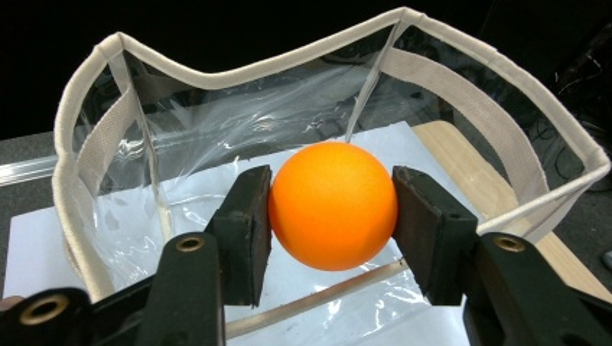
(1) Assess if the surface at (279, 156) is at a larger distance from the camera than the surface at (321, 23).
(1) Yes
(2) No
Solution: 2
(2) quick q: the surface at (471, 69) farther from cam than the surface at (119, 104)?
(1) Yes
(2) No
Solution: 1
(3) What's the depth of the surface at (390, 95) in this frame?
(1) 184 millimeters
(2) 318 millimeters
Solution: 2
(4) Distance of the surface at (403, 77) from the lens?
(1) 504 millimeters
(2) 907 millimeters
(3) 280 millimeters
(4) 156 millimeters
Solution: 3
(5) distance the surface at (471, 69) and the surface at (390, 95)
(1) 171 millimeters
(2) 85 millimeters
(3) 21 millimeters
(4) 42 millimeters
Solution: 2
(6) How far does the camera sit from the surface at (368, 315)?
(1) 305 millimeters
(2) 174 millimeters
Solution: 1
